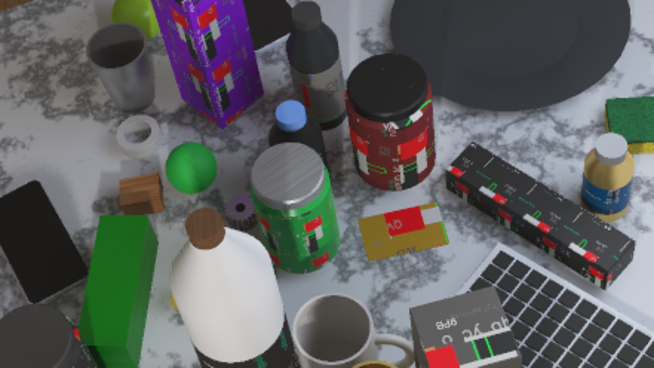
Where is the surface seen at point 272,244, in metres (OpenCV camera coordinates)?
(-0.056, 0.061, 1.312)

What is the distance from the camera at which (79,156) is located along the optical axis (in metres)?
1.47

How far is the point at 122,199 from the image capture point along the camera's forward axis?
139.7cm

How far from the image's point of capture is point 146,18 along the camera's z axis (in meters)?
1.51

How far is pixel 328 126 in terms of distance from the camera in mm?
1446

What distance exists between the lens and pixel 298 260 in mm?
1321

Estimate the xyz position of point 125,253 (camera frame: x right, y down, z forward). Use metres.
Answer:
(-0.207, 0.071, 1.322)

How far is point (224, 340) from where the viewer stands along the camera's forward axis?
1.09 meters

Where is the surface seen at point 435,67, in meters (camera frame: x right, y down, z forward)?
(0.121, -0.131, 1.471)

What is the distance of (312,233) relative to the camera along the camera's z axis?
128.7cm

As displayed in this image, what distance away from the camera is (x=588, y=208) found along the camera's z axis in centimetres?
134.2

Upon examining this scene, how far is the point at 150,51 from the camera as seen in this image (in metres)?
1.55
